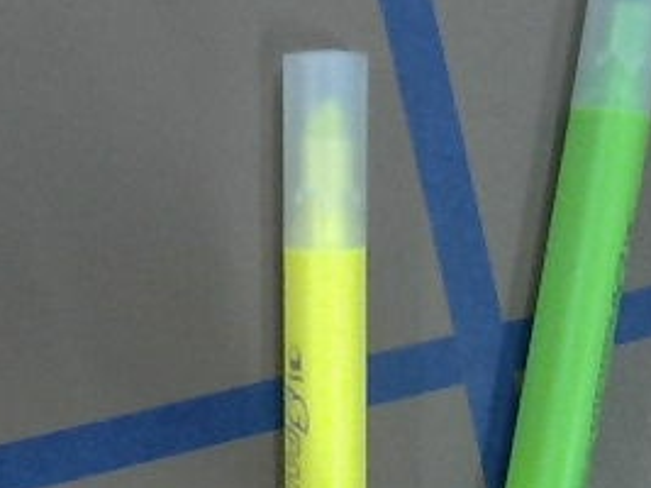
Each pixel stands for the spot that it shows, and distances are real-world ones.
What's the spatial distance between point (x=637, y=237) and point (x=69, y=113)?
The segment joining point (x=637, y=237) and point (x=69, y=113) has a length of 4.4 inches.
need distance point (x=240, y=130) to point (x=413, y=98)
The distance from point (x=240, y=130) to point (x=413, y=98) is 1.3 inches.
Guess how far point (x=444, y=479) is from the lens.
In camera coordinates, point (x=444, y=479) has a depth of 8.8 inches.
